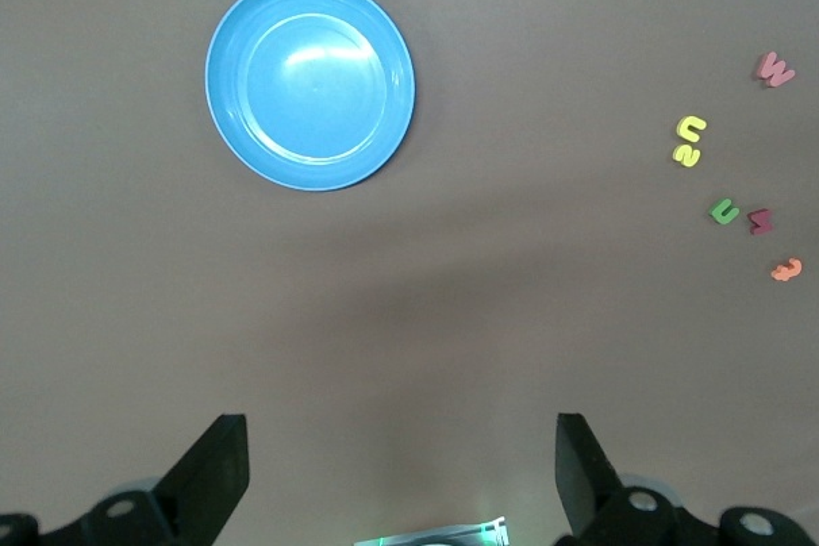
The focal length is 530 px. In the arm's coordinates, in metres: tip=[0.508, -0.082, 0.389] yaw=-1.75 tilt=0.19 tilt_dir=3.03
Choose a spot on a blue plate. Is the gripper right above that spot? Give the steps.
Blue plate: at (310, 83)
Going straight down, the gripper lands at: (420, 182)
Gap right in the image ≈ -0.105 m
Gap up in the image ≈ 0.102 m
Image right, in the arm's axes = (cos(yaw), sin(yaw)) = (cos(-1.75), sin(-1.75)) = (-0.178, -0.984)
Image up, in the arm's axes = (-sin(yaw), cos(yaw)) = (0.984, -0.178)
Move = gap right * image right + gap up * image up = -0.105 * (-0.178, -0.984) + 0.102 * (0.984, -0.178) = (0.119, 0.085) m
New position = tip + move = (0.508, -0.082) + (0.119, 0.085) = (0.627, 0.003) m
Distance to move = sqrt(0.119^2 + 0.085^2) = 0.146 m
Lined up (within 0.02 m)? 0.146 >= 0.02, so no
